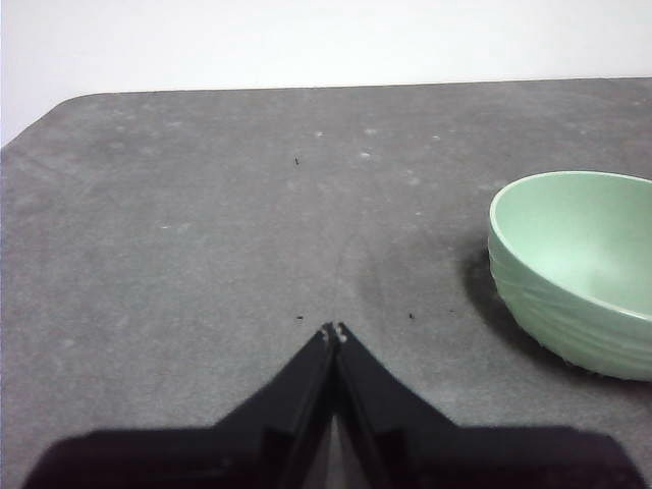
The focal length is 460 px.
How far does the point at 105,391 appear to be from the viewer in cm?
26.1

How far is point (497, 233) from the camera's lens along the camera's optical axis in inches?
10.08

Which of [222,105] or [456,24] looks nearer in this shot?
[222,105]

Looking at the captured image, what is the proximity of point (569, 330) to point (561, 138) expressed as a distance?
0.416m

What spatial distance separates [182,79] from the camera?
29.07 inches

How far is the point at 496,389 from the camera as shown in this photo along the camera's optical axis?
261 mm

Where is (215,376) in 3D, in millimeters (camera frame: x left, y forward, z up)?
(69, 269, -76)

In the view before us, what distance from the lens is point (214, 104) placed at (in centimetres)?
68.5

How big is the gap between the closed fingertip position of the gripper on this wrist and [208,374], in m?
0.164

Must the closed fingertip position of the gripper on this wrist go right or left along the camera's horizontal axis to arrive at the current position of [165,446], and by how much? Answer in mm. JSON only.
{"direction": "left", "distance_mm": 20}

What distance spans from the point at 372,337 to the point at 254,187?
230mm

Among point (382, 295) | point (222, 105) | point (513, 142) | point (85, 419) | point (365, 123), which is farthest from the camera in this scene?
point (222, 105)

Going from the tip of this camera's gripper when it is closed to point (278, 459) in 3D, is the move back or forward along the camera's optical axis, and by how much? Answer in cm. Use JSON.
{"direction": "back", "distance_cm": 6.9}

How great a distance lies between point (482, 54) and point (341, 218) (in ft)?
1.670

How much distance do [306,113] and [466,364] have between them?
469 millimetres

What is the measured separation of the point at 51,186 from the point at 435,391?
42.1 centimetres

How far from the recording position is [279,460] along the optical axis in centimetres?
6.5

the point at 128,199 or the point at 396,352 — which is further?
the point at 128,199

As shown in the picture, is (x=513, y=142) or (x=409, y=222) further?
(x=513, y=142)

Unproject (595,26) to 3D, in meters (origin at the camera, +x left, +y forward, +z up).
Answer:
(-0.424, 0.752, 0.355)

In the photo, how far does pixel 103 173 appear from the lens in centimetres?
49.2

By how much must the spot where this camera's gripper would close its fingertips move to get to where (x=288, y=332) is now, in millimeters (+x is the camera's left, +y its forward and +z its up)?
(29, 166, -30)

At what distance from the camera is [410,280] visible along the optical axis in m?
0.342

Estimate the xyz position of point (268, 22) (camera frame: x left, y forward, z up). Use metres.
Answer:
(0.099, 0.704, 0.337)

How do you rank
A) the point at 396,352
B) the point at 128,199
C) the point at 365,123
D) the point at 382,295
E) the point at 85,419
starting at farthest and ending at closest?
the point at 365,123 → the point at 128,199 → the point at 382,295 → the point at 396,352 → the point at 85,419

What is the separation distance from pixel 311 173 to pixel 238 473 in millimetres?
450

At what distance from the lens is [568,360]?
0.819ft
